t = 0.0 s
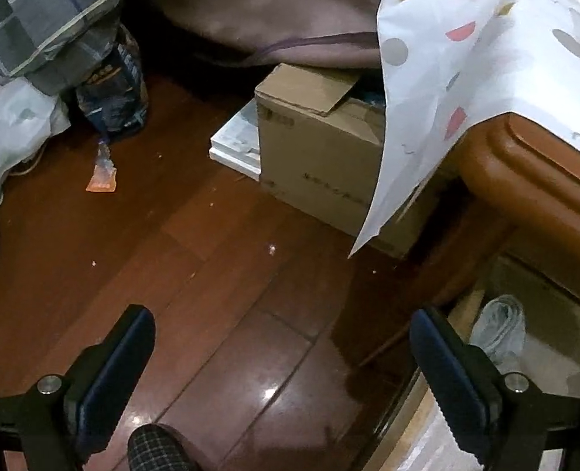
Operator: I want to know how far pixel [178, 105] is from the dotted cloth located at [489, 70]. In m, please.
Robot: 0.795
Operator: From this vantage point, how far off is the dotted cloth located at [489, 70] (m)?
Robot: 0.151
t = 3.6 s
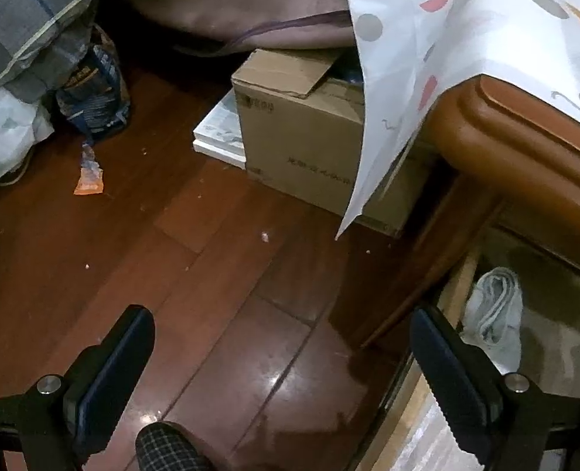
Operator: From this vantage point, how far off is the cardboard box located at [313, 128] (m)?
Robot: 0.478
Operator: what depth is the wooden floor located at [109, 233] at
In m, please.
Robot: 0.627
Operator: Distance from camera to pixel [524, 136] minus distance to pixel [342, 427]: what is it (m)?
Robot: -0.380
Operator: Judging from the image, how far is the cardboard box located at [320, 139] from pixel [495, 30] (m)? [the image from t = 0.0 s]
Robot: 0.320
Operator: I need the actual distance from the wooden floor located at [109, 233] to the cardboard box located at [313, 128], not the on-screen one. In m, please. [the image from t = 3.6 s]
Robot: 0.431
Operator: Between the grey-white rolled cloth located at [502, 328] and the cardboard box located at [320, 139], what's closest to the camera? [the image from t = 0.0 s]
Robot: grey-white rolled cloth
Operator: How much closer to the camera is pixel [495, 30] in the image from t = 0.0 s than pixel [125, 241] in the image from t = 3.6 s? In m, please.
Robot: 0.436
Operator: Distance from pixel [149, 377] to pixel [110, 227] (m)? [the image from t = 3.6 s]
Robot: 0.296
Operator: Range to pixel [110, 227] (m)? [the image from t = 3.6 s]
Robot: 0.633
